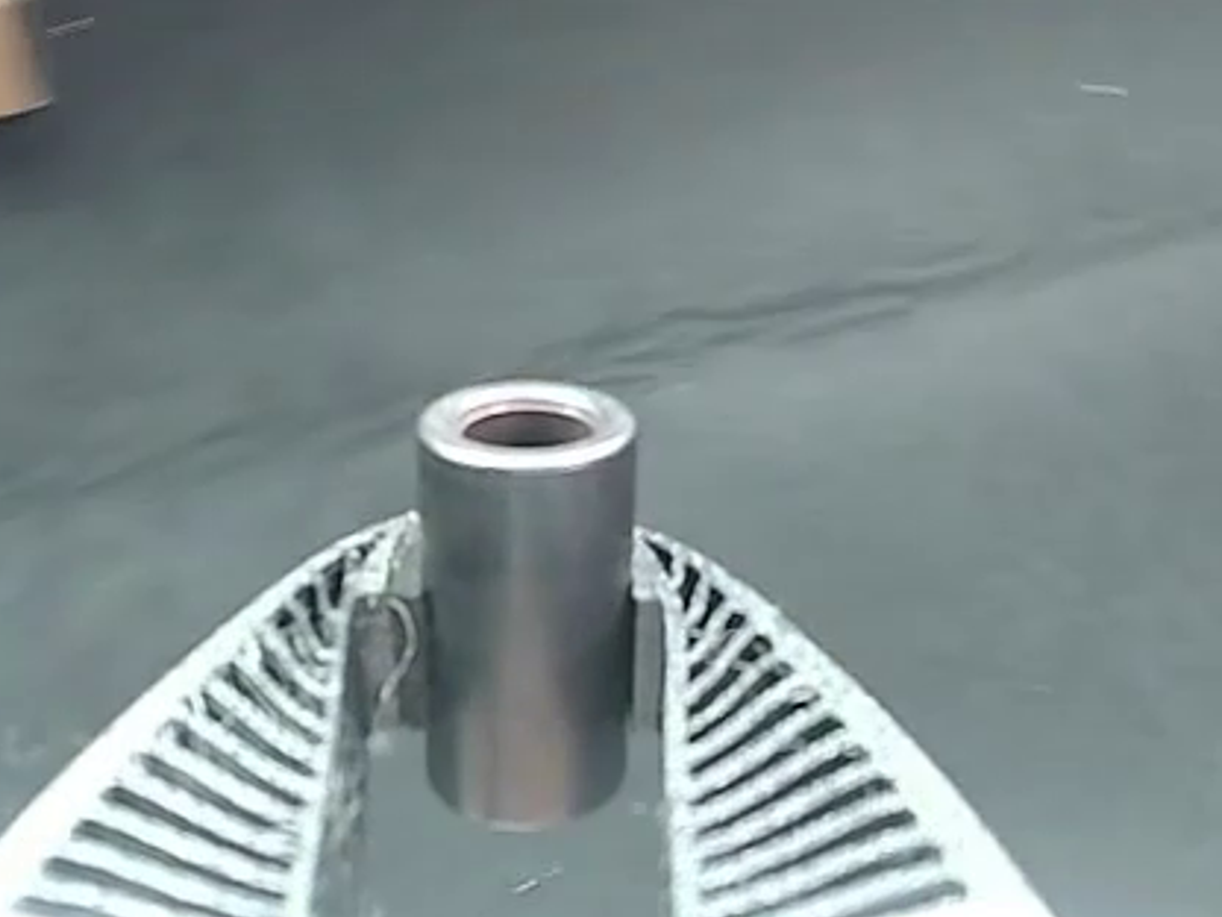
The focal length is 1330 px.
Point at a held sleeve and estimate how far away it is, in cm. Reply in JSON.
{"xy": [527, 630], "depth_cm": 11.7}
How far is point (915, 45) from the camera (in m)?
0.40
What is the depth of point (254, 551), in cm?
28.9
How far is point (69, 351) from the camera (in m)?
0.31
